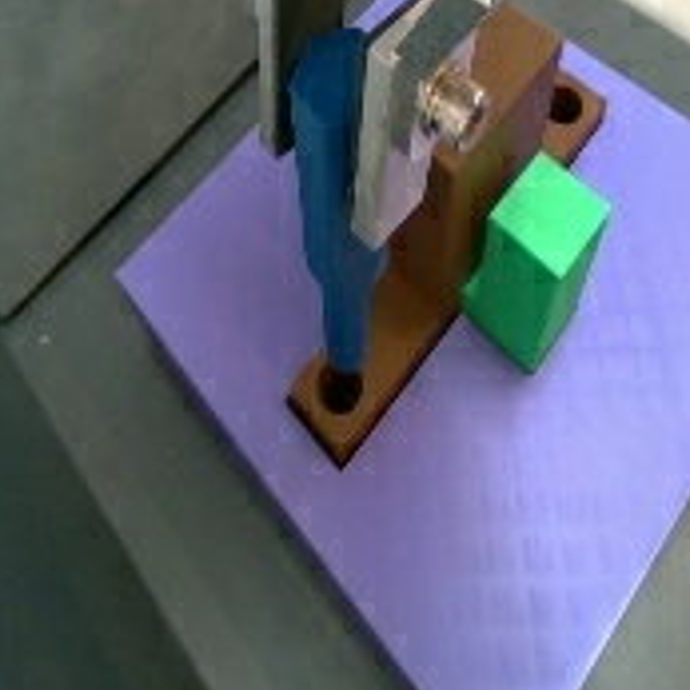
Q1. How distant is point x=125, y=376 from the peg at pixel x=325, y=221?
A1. The Euclidean distance from the peg at pixel x=325, y=221 to point x=125, y=376 measures 21.5 centimetres.

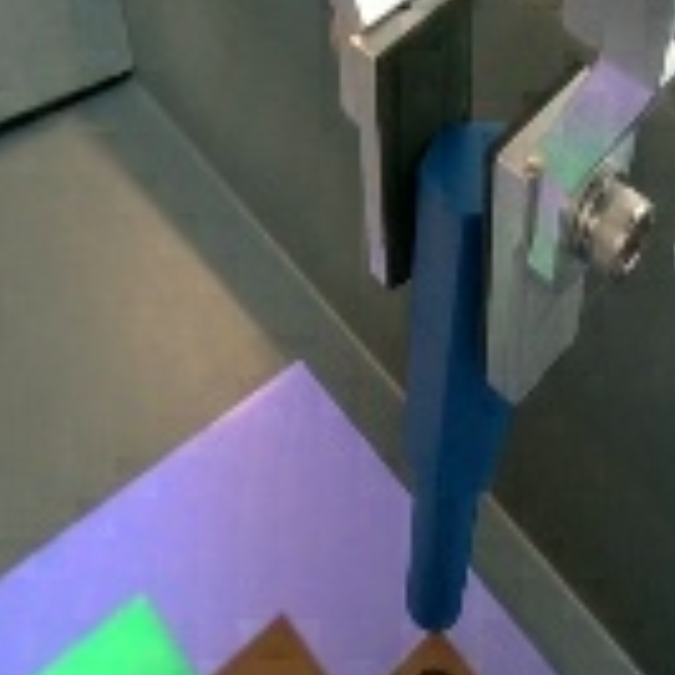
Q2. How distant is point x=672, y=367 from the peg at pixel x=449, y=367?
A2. The Euclidean distance from the peg at pixel x=449, y=367 to point x=672, y=367 measures 16.4 centimetres.

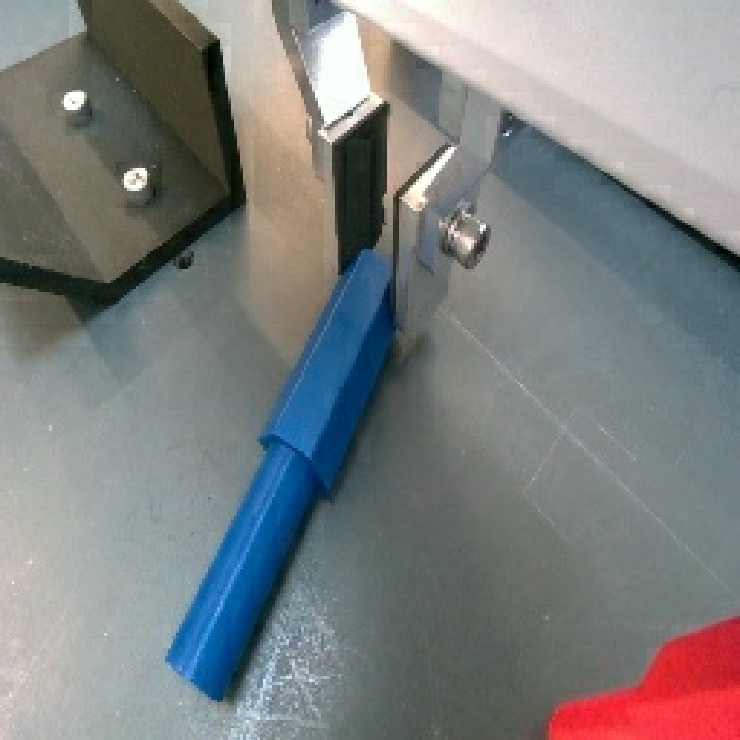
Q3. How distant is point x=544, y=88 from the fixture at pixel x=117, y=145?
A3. The Euclidean distance from the fixture at pixel x=117, y=145 to point x=544, y=88 measures 17.4 centimetres.

